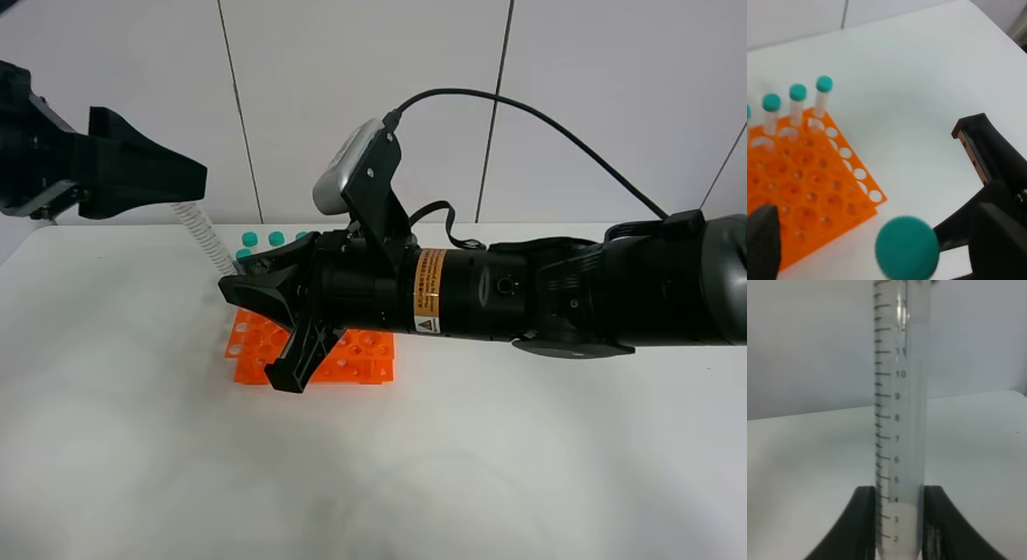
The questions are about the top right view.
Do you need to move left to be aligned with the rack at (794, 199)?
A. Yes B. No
A
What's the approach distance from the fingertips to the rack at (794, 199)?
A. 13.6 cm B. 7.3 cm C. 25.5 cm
C
